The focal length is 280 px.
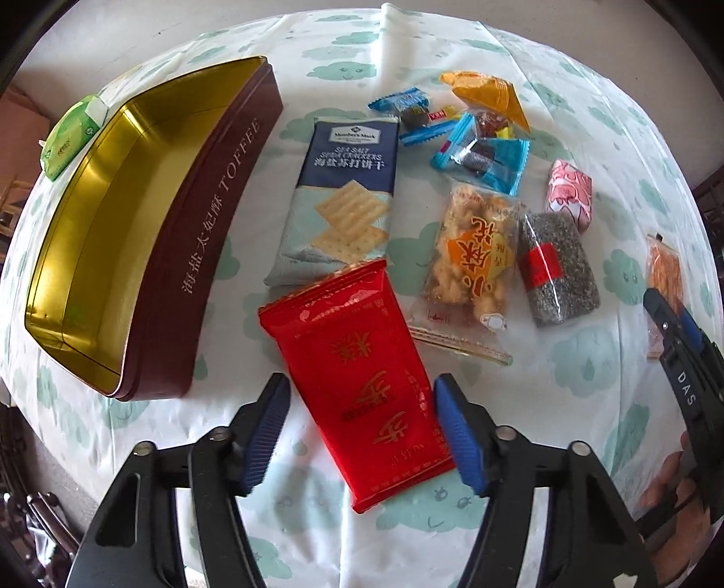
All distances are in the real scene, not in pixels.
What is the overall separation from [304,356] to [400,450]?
0.185 feet

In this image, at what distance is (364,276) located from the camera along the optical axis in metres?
0.11

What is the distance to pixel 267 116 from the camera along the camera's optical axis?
0.515 ft

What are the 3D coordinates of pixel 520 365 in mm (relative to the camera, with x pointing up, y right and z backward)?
(-31, 84, -127)

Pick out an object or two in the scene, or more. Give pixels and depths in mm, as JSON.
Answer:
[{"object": "blue-and-white soda cracker pack", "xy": [343, 198], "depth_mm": 134}]

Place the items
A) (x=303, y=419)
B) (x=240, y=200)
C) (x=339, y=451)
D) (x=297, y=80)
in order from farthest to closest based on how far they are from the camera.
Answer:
(x=297, y=80), (x=240, y=200), (x=303, y=419), (x=339, y=451)

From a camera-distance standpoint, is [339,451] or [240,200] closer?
[339,451]

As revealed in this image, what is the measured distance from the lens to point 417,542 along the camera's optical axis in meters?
0.11

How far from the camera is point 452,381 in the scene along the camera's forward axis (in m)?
0.10

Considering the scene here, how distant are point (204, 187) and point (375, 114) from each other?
5.18 inches

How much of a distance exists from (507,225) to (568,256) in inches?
1.48

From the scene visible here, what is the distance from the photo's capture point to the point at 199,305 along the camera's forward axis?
0.13m

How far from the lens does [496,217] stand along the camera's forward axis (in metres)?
0.13

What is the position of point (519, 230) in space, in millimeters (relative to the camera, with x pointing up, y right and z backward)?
(41, 85, -128)

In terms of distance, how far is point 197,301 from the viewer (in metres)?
0.13

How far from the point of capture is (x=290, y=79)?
0.623 feet

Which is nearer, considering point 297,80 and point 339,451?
point 339,451

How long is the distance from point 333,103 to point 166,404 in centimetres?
24.1
